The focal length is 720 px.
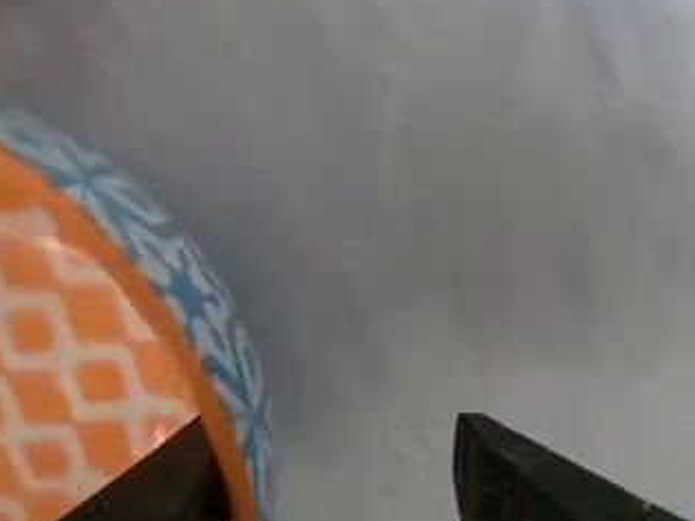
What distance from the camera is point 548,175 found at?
0.105m

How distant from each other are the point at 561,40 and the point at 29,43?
0.267 ft

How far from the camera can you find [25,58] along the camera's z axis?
11.5 centimetres

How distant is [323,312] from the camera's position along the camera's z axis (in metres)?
0.118

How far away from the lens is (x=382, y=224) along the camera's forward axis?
0.112 metres

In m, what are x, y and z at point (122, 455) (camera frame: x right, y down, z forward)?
(-0.043, 0.037, 0.130)

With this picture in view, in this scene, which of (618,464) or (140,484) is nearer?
(140,484)

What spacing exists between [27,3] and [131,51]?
0.019 meters

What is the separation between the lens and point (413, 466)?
0.123 m

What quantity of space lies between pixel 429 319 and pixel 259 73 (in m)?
0.046

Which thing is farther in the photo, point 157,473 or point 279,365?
point 279,365

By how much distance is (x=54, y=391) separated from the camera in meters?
0.128

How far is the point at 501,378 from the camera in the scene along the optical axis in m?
0.115

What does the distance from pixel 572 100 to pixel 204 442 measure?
67 mm

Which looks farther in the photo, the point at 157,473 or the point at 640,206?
the point at 640,206

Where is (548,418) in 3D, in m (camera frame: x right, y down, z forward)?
(0.032, 0.025, 0.115)

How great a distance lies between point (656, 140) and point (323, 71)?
0.047 meters

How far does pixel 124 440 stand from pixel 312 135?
67 millimetres

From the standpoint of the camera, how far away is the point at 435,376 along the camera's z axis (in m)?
0.117

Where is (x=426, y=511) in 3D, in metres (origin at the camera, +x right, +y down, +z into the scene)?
(0.014, 0.044, 0.124)

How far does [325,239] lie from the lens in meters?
0.114
